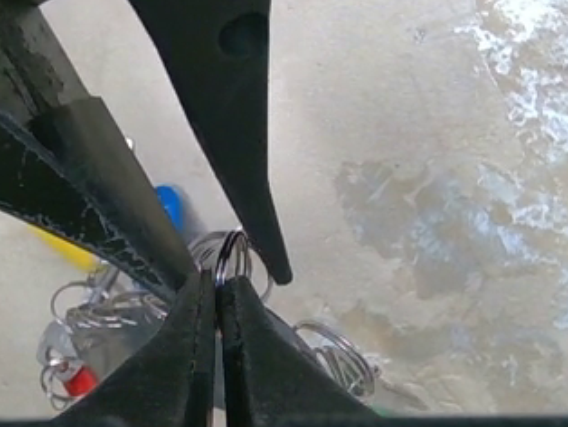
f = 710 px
depth of pixel x=366, y=310 (cm): 26
pixel x=362, y=147 camera distance (cm): 27
distance from camera to pixel x=359, y=409 (cm): 8
sensor-to-pixel x=306, y=80 distance (cm): 28
measured distance pixel x=263, y=142 to pixel x=360, y=395 (cm): 15
spatial distance pixel x=306, y=80 to pixel x=362, y=147 (cm): 4
distance from camera to pixel x=350, y=292 (cm): 26
more remote of pixel x=360, y=395 and pixel x=263, y=142: pixel x=360, y=395
